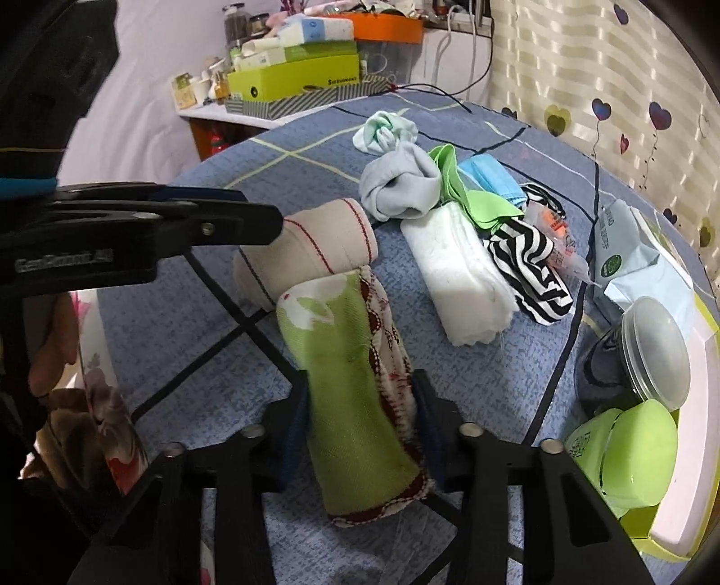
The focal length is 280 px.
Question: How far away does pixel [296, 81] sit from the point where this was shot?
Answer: Pixel [296, 81] sits about 40.8 cm away.

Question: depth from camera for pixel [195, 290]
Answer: Roughly 17.3 cm from the viewpoint.

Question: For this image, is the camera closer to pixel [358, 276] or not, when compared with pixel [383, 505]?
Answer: No.

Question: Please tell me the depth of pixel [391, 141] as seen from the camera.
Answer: Roughly 24.9 cm from the viewpoint.

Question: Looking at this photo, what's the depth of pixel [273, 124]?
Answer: 39.8 cm, roughly.

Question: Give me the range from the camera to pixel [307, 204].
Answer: 22.4 cm or so.

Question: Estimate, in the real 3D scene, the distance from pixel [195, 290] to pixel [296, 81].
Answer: roughly 49.8 cm

